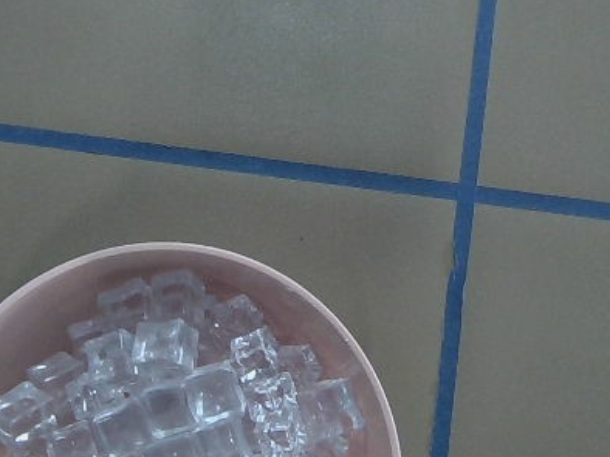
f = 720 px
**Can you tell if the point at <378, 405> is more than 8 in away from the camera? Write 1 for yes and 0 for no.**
1

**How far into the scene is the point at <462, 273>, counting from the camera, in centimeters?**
About 41.0 cm

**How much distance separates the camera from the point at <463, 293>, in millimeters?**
About 408 mm

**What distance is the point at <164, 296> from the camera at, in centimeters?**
About 33.9 cm

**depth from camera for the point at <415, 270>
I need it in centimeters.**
About 40.8 cm

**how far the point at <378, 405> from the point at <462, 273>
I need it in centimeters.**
About 13.1 cm

